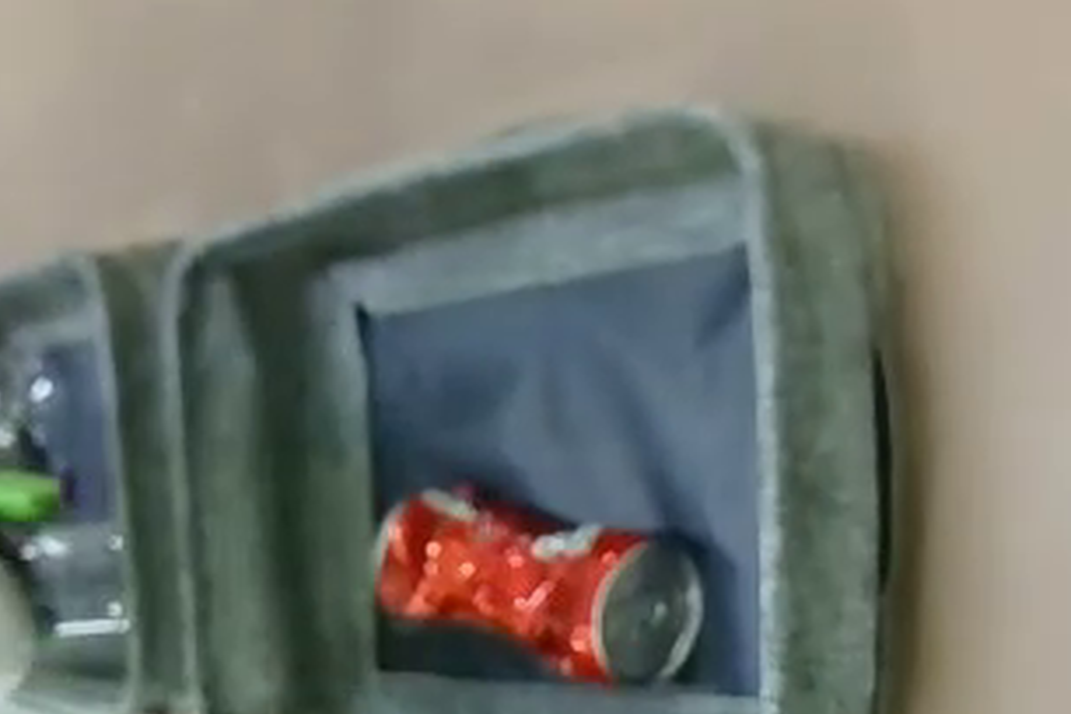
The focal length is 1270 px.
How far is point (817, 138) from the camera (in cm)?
39.8
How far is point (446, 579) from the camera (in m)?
0.466
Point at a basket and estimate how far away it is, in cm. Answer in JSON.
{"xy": [827, 491], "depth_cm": 35.4}
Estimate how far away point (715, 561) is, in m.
0.435
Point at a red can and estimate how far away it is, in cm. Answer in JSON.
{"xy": [533, 579], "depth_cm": 43.8}
